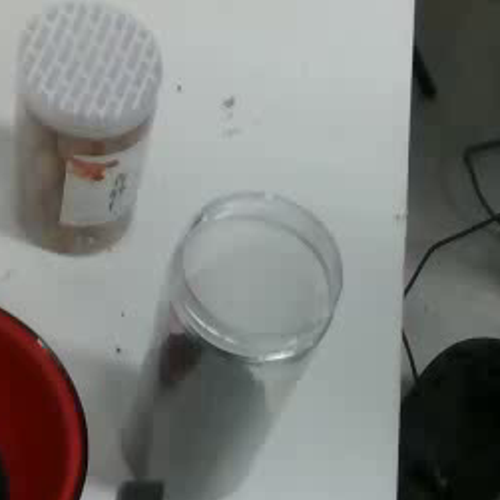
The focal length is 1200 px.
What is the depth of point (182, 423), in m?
0.506
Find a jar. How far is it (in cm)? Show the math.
Position in the image: (88, 70)
Endpoints: (16, 125), (147, 130)
Span in the image = √((147 - 16)² + (130 - 125)²) = 131 px
Physical span ≈ 6.0 cm
Distance from the camera = focal length × physical span / span in the image = 1200 × 6.0 / 131 = 55.0 cm
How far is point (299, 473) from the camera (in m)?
0.600
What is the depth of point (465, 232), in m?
1.367
